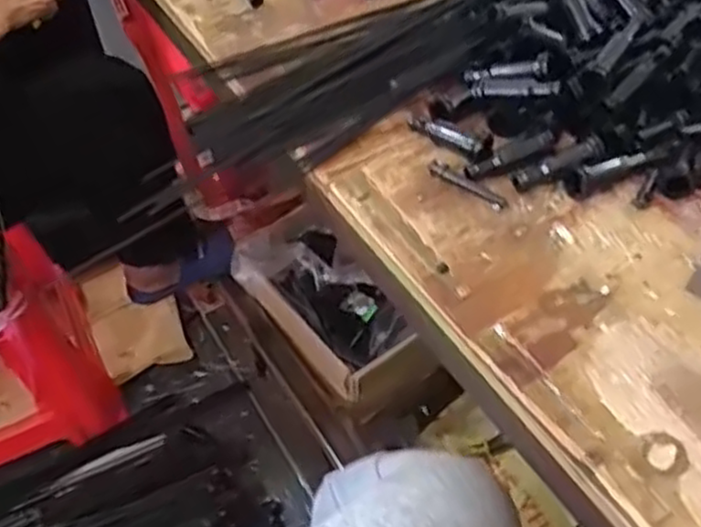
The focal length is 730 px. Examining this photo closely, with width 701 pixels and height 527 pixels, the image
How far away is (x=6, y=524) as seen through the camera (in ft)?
3.372

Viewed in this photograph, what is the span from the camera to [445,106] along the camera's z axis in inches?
21.84

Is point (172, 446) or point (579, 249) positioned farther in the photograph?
point (172, 446)

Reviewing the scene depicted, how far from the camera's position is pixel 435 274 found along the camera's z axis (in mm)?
485

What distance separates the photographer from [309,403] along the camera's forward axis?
1111 mm

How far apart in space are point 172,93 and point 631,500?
0.919m

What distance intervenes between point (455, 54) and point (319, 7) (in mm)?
168

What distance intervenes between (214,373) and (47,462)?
302 mm

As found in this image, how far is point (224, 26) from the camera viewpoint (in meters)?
0.664

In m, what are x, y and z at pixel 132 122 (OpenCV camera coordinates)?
(-0.272, -0.177, 0.893)

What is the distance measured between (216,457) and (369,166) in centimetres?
74.9

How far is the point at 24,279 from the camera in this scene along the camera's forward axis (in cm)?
100.3

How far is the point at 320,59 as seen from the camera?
2.023ft

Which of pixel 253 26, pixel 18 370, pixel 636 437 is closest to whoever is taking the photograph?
pixel 636 437

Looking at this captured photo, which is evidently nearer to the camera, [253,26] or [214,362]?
[253,26]

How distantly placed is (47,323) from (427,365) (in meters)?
0.592

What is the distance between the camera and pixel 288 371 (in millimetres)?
1115

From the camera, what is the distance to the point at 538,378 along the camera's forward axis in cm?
43.6

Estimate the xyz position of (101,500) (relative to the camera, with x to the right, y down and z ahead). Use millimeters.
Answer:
(-367, 350, 1060)

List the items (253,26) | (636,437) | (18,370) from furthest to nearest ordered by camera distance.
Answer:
(18,370) → (253,26) → (636,437)

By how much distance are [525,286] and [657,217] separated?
112 millimetres

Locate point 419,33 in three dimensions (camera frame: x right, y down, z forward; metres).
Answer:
(0.057, -0.189, 0.599)

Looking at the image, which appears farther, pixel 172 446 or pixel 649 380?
pixel 172 446
